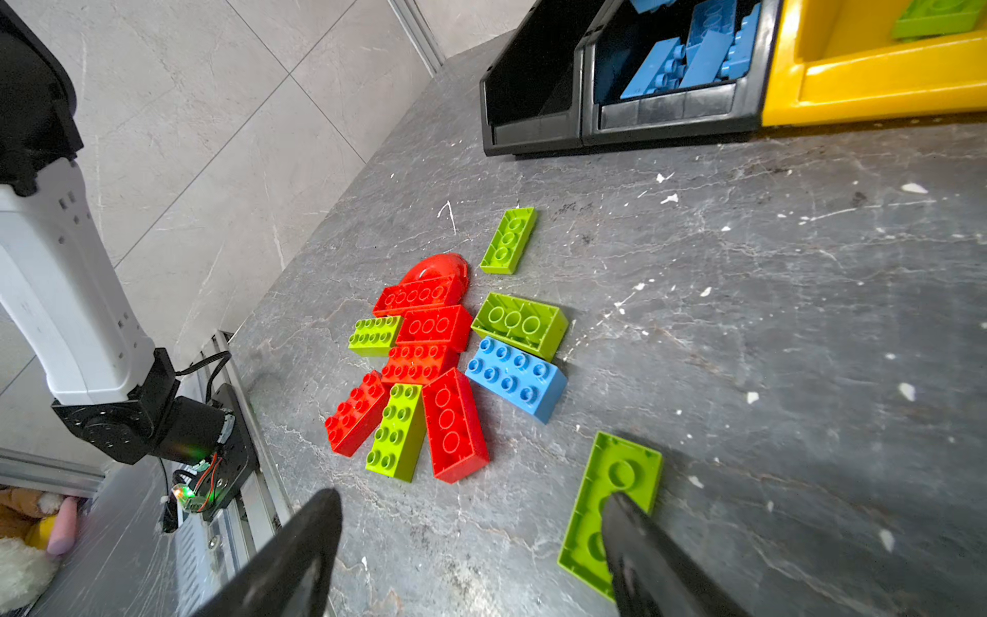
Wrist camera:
Query: After mirroring the image top-to-bottom, on which side of the gripper, left or right, would the lime green lego @ [392, 459] sit?
Result: Left
Query: Suppose the photo fades out column by column, beginning on the left. Is the adjoining yellow bin @ [844, 73] gone before the middle of the picture?
Result: No
Query: In the camera image, which side of the lime green lego @ [392, 459], left or right, is the one nearer the gripper?
Result: Right
